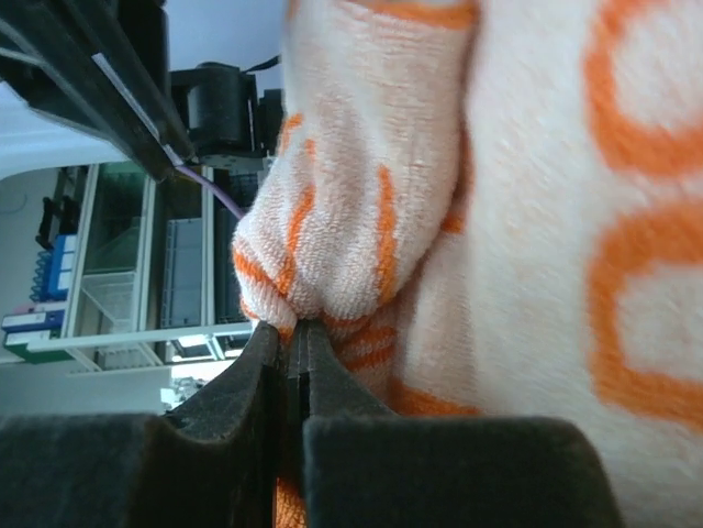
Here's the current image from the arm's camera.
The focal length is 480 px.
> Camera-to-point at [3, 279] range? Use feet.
8.0
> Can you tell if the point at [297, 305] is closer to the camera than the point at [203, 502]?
No.
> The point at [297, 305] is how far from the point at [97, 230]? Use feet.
8.7
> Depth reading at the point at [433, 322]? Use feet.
0.4
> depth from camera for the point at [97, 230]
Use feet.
7.9
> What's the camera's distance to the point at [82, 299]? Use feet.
7.4
